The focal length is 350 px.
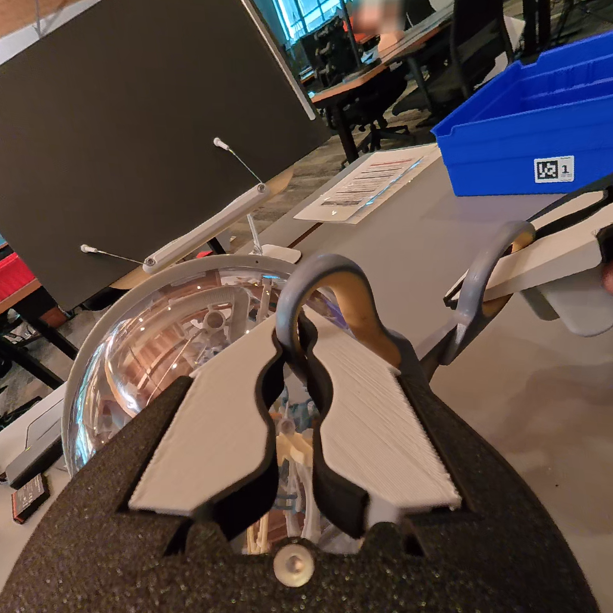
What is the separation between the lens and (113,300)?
2.05m

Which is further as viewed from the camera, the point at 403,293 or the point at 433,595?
the point at 403,293

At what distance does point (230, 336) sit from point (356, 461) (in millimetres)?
129

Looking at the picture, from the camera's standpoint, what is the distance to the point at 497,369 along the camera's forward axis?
290mm

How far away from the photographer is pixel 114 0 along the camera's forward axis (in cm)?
48.8

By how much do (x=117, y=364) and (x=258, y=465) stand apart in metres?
0.14

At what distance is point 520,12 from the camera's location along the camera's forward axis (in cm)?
502.4

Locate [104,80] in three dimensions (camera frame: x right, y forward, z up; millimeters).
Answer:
(-267, 486, 291)

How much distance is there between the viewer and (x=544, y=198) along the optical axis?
455 mm

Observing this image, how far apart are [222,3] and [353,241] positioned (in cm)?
36.7

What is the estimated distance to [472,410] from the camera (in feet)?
0.89

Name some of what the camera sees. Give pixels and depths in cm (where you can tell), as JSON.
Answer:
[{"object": "blue bin", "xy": [581, 110], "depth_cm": 37.5}, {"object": "black board", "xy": [107, 132], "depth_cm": 48.6}, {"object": "clear maze ball", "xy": [134, 360]}, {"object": "grey table", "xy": [554, 445], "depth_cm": 22.8}, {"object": "white stand", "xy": [205, 226], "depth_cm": 50.0}, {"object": "printed sheet", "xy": [366, 185], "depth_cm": 75.9}]

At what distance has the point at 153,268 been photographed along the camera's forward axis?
48.7 centimetres

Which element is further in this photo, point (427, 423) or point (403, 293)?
point (403, 293)

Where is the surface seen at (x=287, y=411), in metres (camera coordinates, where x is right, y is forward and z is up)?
(-0.010, 0.165, -0.053)

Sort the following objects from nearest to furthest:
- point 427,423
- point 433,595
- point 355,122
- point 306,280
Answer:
point 433,595, point 427,423, point 306,280, point 355,122

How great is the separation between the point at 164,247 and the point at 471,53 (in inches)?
88.55

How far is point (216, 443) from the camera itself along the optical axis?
0.238 feet
